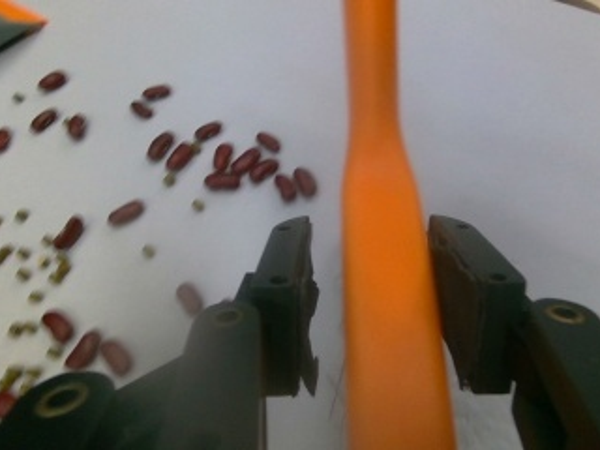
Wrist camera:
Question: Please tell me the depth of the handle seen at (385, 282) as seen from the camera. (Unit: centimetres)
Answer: 7.9 centimetres

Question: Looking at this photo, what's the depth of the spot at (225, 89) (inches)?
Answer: 9.0 inches

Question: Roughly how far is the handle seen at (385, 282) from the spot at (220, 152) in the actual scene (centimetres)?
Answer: 14.5 centimetres

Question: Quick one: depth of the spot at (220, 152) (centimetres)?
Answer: 20.4 centimetres

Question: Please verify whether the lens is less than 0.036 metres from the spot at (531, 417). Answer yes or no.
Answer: no

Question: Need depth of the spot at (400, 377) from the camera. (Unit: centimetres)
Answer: 7.1 centimetres

